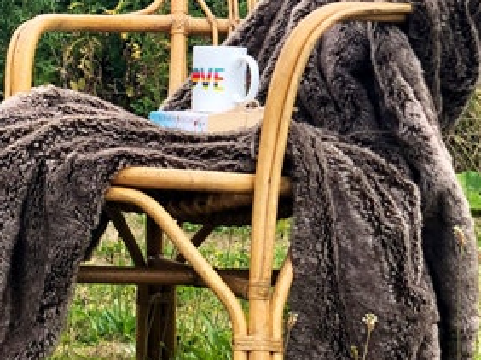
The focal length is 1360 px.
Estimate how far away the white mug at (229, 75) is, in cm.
250.0
